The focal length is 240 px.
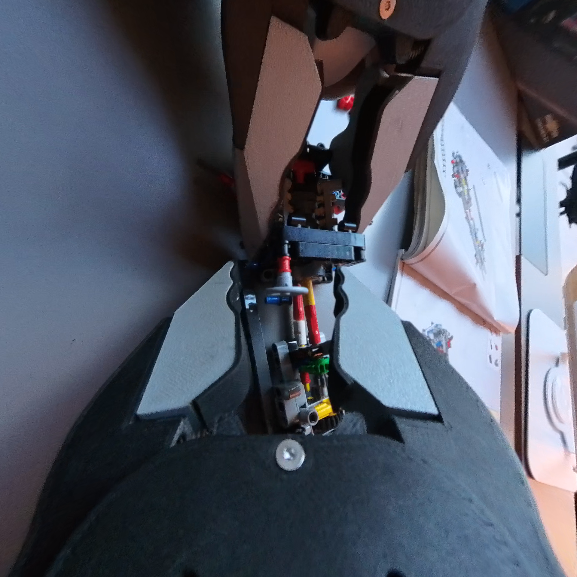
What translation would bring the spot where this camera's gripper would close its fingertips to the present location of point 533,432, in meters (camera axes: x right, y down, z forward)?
(0.310, 0.196, 0.154)

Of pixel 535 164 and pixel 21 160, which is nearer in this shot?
pixel 21 160

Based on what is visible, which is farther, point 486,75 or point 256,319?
point 486,75

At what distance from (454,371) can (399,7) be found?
12.2 centimetres

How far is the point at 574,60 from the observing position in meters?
0.394

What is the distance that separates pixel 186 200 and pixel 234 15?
0.302ft

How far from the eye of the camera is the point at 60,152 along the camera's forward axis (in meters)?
0.123

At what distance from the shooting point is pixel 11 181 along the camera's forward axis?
0.371 ft

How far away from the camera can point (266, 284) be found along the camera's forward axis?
156 mm

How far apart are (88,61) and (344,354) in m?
0.204

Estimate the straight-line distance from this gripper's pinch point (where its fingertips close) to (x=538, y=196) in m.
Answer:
0.555

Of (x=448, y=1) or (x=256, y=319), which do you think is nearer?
(x=448, y=1)

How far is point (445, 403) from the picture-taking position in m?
0.064

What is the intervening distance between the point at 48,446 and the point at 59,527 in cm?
9.4

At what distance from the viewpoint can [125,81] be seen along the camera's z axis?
142 millimetres

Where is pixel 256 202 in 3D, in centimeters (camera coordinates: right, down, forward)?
(-1.5, -4.1, 11.6)

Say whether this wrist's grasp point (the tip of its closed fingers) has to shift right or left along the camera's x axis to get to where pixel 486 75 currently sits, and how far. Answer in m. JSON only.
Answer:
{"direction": "right", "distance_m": 0.323}

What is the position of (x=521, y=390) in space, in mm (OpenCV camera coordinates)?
(303, 132, 315)

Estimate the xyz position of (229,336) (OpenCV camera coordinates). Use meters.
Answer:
(-0.020, 0.017, 0.084)

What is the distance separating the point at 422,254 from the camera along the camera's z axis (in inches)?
8.43

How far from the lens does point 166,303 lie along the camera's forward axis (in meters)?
0.136

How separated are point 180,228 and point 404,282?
196mm

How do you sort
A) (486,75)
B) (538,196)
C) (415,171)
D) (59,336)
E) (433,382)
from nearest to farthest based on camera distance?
(433,382) → (59,336) → (415,171) → (486,75) → (538,196)

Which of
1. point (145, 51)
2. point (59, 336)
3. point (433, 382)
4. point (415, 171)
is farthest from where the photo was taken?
point (415, 171)

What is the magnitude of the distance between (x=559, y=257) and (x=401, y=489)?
0.630m

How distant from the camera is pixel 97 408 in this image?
0.062 metres

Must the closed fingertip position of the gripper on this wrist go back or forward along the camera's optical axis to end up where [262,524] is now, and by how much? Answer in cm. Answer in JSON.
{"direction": "back", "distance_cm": 11.2}
